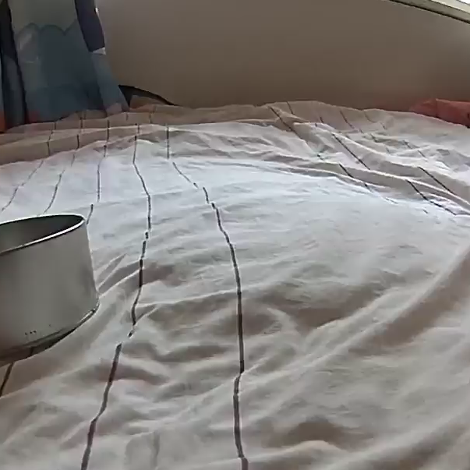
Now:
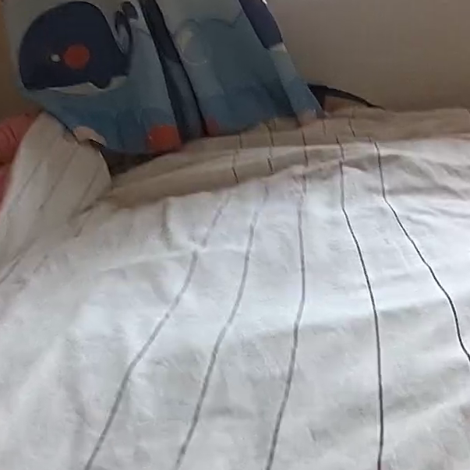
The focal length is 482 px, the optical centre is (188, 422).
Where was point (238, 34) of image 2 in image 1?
[68, 40]
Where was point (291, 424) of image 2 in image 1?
[89, 235]
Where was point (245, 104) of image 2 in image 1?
[63, 98]
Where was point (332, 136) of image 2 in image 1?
[132, 122]
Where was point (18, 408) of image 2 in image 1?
out of view
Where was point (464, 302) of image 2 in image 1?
[214, 189]
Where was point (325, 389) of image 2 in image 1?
[112, 222]
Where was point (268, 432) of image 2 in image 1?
hidden
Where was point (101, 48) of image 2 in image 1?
out of view
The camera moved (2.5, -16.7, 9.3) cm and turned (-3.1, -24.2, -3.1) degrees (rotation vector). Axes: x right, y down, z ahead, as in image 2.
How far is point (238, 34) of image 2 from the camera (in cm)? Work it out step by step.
Same point in image 1: (68, 40)
Lens distortion: too large to triangulate
Estimated depth ≈ 66.2 cm
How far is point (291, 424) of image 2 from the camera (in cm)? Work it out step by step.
Same point in image 1: (89, 235)
Lens distortion: too large to triangulate
Estimated depth ≈ 25.2 cm
